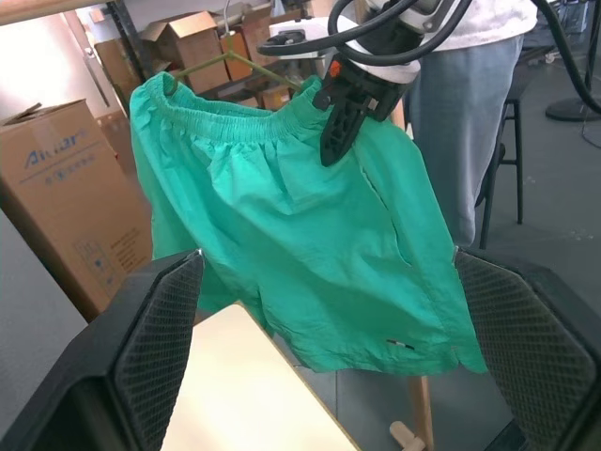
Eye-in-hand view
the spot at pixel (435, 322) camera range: 15 in.
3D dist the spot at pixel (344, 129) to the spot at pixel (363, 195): 3 in.
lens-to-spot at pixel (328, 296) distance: 17 in.
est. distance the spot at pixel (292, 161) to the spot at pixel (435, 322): 9 in.
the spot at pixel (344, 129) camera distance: 13 in.
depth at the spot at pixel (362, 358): 18 in.
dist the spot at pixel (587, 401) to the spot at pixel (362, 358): 17 in.
